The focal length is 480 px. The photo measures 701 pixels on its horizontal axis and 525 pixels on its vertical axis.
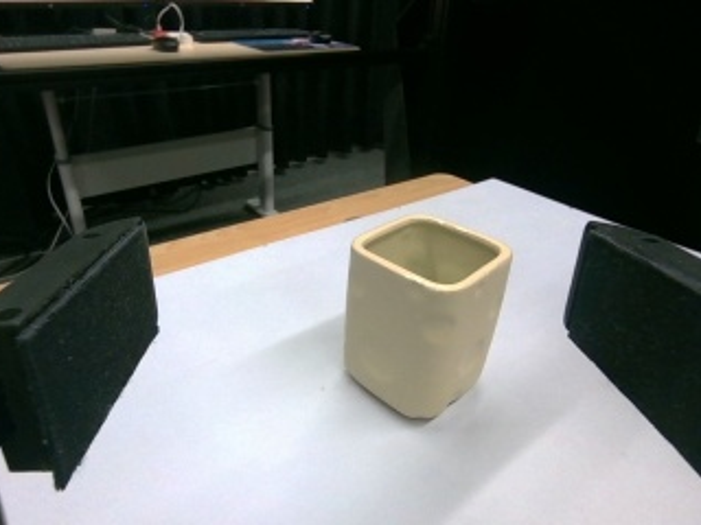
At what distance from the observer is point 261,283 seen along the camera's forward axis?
1.496 feet

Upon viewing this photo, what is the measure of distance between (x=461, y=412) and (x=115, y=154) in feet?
5.508

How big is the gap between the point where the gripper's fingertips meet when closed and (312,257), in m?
0.395

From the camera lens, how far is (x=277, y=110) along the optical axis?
241.1 cm

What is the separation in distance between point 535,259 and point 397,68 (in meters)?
1.209

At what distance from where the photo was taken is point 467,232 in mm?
321

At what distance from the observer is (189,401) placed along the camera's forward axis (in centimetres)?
31.9

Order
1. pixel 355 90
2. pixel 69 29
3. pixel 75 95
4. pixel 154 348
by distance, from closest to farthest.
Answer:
pixel 154 348 → pixel 69 29 → pixel 75 95 → pixel 355 90

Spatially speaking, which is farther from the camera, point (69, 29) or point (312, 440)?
point (69, 29)

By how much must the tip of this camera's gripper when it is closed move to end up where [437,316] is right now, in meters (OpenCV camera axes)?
(0.043, 0.028, 0.154)

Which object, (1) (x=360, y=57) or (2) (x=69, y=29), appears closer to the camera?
(1) (x=360, y=57)

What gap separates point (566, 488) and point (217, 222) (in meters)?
1.917

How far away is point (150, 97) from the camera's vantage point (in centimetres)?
197.7

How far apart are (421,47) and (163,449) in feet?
4.667

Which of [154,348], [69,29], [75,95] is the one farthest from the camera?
[75,95]

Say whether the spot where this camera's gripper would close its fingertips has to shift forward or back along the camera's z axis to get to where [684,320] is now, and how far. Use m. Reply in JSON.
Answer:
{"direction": "back", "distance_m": 0.039}

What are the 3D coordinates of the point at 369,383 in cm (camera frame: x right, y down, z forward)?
(1.2, 8.2, 32.3)

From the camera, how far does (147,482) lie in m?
0.265

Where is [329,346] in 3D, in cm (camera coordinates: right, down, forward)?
(-1.7, 6.7, 37.8)

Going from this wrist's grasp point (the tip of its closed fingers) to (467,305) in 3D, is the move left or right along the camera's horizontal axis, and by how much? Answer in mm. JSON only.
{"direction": "right", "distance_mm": 61}

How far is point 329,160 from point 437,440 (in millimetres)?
2580

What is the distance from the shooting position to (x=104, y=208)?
2112 mm

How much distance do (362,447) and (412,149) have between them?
1377 mm

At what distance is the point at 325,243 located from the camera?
1.749ft

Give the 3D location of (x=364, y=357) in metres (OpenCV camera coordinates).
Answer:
(0.009, 0.063, 0.317)

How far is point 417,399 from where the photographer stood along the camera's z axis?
0.299 meters

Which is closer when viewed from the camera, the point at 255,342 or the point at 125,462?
the point at 125,462
